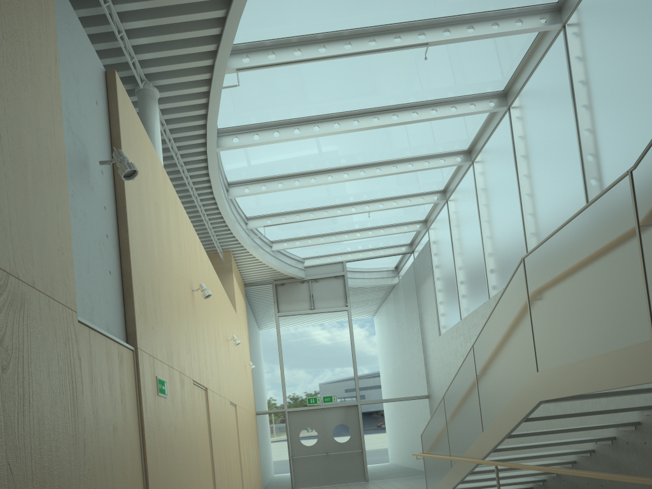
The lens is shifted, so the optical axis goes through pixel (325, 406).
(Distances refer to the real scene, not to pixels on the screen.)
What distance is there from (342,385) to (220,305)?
6.27 metres

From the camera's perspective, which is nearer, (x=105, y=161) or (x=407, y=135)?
(x=105, y=161)

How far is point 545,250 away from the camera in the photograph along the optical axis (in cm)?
428

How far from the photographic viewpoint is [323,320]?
14.8 meters

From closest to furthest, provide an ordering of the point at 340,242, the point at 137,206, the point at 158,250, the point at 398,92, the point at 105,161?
the point at 105,161
the point at 137,206
the point at 158,250
the point at 398,92
the point at 340,242

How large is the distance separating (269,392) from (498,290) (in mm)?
7125

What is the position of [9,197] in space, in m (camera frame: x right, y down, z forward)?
(-1.29, -0.85, 2.20)

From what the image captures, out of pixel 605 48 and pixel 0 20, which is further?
pixel 605 48

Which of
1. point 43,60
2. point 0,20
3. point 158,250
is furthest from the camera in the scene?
point 158,250

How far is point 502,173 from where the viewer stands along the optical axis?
28.5 ft

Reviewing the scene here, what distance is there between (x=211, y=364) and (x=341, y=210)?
5.84m

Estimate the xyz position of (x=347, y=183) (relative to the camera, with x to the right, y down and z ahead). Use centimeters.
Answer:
(41, -431, 1043)

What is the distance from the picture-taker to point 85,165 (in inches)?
132

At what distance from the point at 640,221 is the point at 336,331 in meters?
11.8

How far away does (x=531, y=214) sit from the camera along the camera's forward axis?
7.83 m

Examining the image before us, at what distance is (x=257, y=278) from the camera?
14338mm

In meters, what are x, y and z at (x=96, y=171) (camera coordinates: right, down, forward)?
(-1.50, -1.54, 3.54)

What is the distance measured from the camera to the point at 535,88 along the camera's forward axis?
290 inches

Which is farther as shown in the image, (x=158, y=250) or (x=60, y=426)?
(x=158, y=250)

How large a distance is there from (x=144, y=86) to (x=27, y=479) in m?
5.22

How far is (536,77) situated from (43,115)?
699 centimetres

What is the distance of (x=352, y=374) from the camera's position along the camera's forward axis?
14730 mm

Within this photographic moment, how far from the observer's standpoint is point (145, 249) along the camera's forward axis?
4329 millimetres
